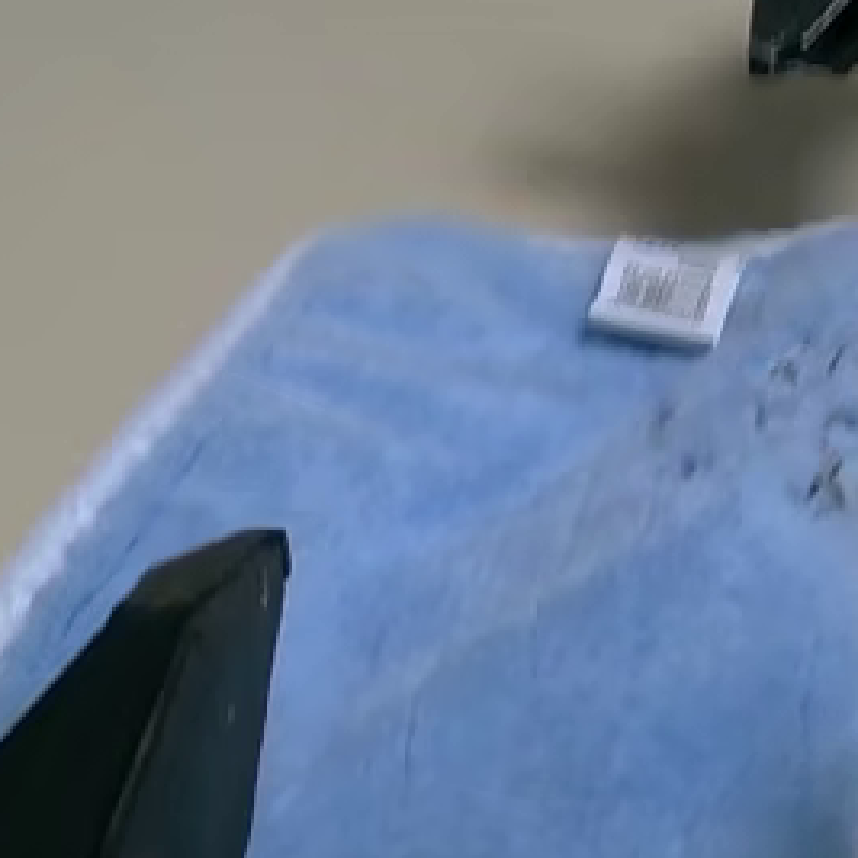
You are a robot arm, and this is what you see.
Which half of the picture would contain the small white tag located at <663, 290>, right or left, after a flip that keeps the left and right edges where they are?
right
To grab the towel located at <576, 763>, should the gripper move toward the right or left side of the image?
right
